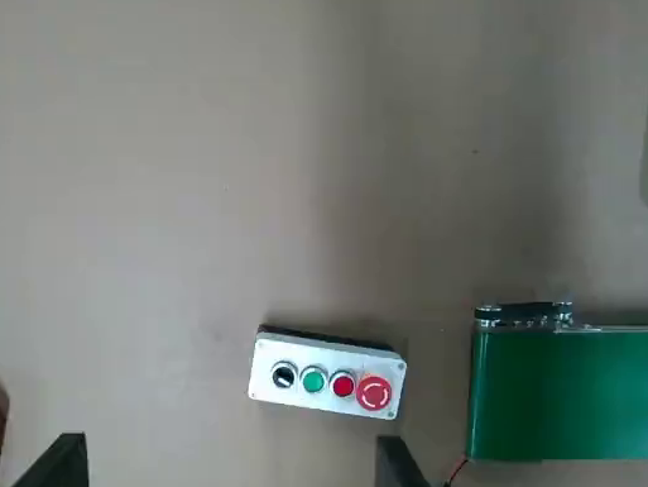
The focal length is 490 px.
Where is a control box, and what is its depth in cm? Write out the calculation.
Pixel: (302, 368)
Edges: (253, 362), (402, 385)
Apparent size = sqrt((402 - 253)^2 + (385 - 362)^2) = 151 px
True size: about 16.8 cm
Distance from the camera = focal length * true size / apparent size = 490 * 16.8 / 151 = 54.5 cm
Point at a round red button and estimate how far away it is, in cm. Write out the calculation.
Pixel: (373, 396)
Edges: (356, 393), (390, 393)
Apparent size = 390 - 356 = 34 px
True size: about 3.7 cm
Distance from the camera = focal length * true size / apparent size = 490 * 3.7 / 34 = 53.3 cm
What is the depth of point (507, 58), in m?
0.555
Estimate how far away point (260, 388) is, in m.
0.549
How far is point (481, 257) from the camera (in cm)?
59.1
